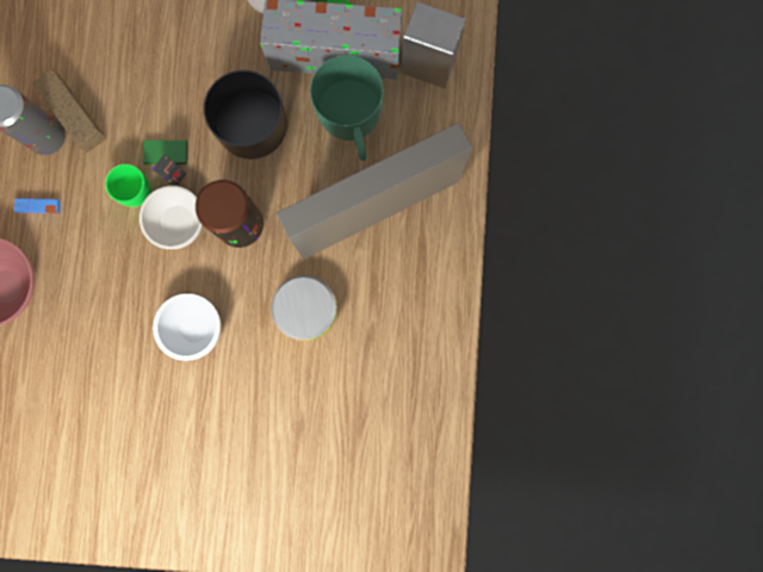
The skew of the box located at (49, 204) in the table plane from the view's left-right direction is 2°.
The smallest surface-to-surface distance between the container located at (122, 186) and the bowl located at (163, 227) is 0.8 cm.
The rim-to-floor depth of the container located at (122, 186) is 3.4 cm.
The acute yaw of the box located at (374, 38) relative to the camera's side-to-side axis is 5°.
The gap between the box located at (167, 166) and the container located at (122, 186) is 1.7 cm.
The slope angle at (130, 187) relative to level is 0°.
